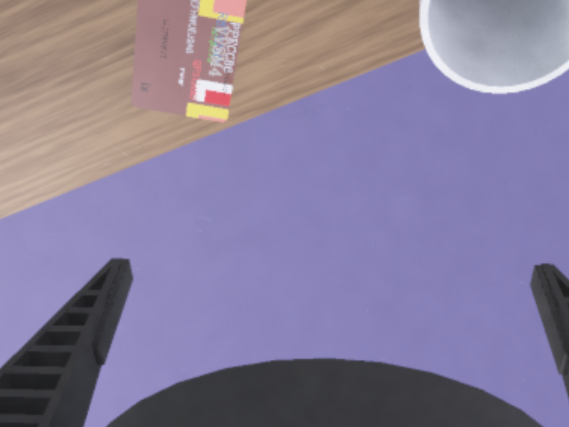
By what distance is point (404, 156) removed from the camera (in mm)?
413

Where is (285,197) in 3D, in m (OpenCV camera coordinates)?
(0.001, -0.010, 0.434)

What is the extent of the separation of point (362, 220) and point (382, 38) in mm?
124

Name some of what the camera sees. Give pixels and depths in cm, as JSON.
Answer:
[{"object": "card", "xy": [186, 38], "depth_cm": 36.7}]

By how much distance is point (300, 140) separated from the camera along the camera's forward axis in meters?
0.407

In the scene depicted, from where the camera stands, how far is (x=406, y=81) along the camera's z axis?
38.2 centimetres

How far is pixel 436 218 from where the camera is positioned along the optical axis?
1.450 ft

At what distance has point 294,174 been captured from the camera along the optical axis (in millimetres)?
423

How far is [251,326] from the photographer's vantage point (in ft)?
1.661

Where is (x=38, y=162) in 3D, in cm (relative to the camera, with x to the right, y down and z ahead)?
(-14.6, -3.0, 42.0)

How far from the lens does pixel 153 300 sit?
49.2 cm

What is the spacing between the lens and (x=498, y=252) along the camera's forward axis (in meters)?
0.458
